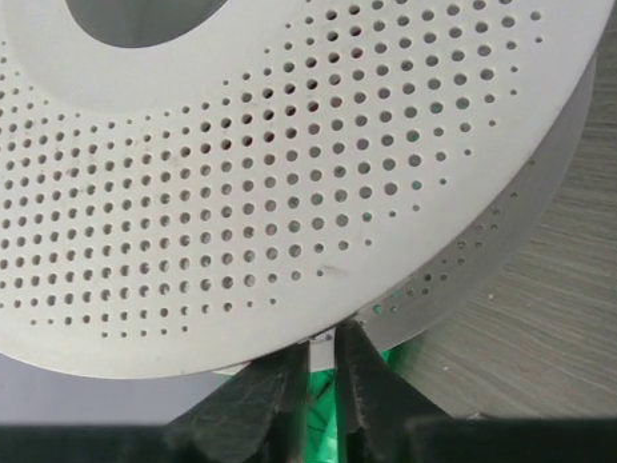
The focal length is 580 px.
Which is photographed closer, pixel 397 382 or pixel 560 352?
pixel 397 382

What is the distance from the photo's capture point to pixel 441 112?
0.105 metres

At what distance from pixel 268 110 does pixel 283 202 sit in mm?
19

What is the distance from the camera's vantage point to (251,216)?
11.0 centimetres

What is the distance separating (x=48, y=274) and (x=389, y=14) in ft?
0.284

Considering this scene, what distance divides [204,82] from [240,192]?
0.087 feet

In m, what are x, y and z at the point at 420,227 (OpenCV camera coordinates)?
(0.020, -0.001, 0.101)

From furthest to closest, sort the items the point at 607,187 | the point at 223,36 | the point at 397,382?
the point at 607,187, the point at 223,36, the point at 397,382

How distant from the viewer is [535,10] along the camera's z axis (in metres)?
0.103

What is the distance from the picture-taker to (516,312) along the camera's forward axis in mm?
415

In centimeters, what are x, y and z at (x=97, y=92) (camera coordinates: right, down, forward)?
(-4.6, -3.1, 13.1)

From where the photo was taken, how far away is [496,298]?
1.420ft

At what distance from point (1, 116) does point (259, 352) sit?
8.6 cm

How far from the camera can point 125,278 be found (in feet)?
0.372

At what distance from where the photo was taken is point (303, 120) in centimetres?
11.1

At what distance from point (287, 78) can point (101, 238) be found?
0.162 ft

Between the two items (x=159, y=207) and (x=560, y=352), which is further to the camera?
(x=560, y=352)

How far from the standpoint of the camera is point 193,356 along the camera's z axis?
107 mm

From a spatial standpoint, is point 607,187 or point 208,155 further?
point 607,187

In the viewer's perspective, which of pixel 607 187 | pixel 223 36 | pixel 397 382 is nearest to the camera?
pixel 397 382

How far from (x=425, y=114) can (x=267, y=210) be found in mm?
34

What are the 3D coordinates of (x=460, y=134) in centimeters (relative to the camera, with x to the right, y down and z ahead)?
(2.7, -1.7, 10.3)

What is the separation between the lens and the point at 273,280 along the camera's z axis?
4.20 inches
